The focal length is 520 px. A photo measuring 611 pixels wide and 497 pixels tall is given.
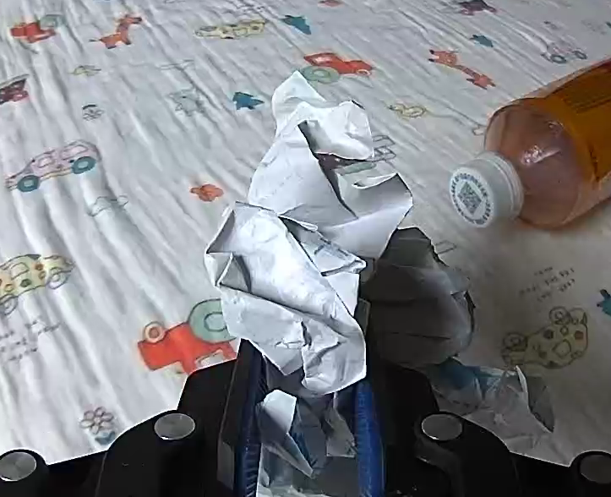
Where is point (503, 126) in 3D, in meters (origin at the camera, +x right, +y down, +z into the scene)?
(0.096, -0.058, 0.235)

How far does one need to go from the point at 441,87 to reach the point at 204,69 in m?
0.15

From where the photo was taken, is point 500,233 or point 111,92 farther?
point 111,92

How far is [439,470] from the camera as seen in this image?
76 millimetres

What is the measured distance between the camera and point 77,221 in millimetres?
237

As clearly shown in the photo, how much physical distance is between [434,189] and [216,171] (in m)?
0.11

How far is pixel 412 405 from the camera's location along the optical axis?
0.294ft

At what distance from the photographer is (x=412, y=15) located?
379mm

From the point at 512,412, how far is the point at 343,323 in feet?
0.20

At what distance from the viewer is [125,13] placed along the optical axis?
1.167 ft

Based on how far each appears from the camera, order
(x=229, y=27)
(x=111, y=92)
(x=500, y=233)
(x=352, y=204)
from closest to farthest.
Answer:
(x=352, y=204) < (x=500, y=233) < (x=111, y=92) < (x=229, y=27)

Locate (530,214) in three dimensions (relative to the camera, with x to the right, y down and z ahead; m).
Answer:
(0.112, -0.015, 0.244)

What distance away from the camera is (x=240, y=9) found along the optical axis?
14.41 inches

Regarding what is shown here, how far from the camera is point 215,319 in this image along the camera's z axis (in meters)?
0.21

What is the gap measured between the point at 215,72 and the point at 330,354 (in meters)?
0.25

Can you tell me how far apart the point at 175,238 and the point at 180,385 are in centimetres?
7.2

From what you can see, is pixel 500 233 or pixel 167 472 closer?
pixel 167 472

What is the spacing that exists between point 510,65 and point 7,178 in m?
0.34

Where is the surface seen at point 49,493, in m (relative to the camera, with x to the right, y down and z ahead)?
(-0.040, 0.039, 0.068)

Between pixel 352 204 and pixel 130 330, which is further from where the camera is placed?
pixel 130 330

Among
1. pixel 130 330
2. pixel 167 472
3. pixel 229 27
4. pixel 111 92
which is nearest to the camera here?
pixel 167 472

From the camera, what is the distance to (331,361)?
11.0cm

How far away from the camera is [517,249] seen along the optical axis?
246 millimetres
